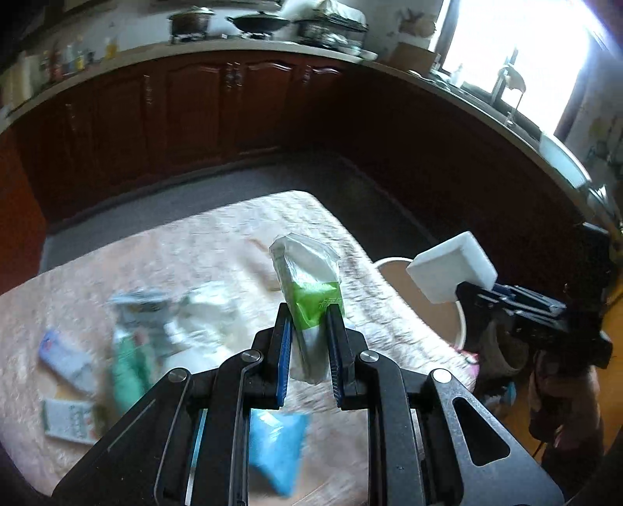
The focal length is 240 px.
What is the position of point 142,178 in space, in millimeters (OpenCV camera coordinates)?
(-889, -411, 1011)

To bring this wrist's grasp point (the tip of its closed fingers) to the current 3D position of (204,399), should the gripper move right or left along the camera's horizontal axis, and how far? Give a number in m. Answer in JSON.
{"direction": "left", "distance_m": 0.035}

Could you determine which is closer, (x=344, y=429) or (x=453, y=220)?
(x=344, y=429)

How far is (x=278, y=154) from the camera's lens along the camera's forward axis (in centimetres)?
145.8

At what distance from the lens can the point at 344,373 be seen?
7.5cm

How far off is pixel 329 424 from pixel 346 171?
164.1 centimetres

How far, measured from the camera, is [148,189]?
108.5 centimetres

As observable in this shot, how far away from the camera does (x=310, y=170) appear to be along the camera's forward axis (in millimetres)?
1542

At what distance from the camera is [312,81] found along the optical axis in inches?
45.21

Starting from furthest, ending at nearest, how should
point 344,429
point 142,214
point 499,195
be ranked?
point 142,214 → point 499,195 → point 344,429

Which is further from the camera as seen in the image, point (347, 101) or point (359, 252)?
point (347, 101)

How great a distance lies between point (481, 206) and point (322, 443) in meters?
1.200

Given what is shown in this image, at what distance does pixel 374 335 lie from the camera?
28.2cm

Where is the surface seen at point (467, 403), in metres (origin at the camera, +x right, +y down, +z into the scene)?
(0.047, 0.044, 0.050)

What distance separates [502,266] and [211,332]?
1288 millimetres

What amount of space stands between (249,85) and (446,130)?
1.028 meters

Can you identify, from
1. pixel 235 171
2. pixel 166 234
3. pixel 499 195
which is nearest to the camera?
pixel 166 234

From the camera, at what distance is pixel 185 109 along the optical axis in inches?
35.39

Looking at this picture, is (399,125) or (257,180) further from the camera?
(257,180)

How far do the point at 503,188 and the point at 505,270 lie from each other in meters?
0.415

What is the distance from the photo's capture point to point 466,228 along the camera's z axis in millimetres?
1052

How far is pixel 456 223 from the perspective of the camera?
1.097 meters

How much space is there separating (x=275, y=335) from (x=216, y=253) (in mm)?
265

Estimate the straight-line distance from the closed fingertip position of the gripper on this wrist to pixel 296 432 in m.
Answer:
0.141

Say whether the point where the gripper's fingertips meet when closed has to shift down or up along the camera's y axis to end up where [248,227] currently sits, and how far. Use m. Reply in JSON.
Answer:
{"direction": "up", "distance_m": 0.078}

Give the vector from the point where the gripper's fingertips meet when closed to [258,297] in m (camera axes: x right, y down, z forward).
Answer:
(-0.063, 0.020, 0.168)

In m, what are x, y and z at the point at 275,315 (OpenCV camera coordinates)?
(-0.041, 0.075, 0.288)
